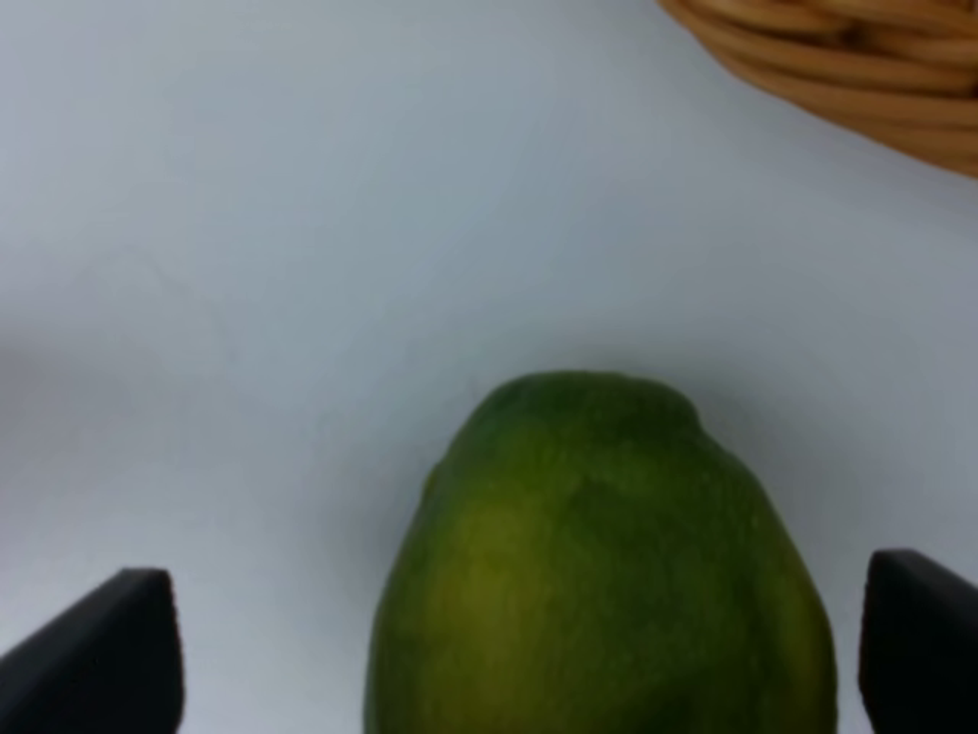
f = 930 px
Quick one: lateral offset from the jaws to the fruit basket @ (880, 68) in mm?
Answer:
right 47
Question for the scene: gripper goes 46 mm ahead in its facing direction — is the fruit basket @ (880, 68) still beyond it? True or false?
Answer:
False
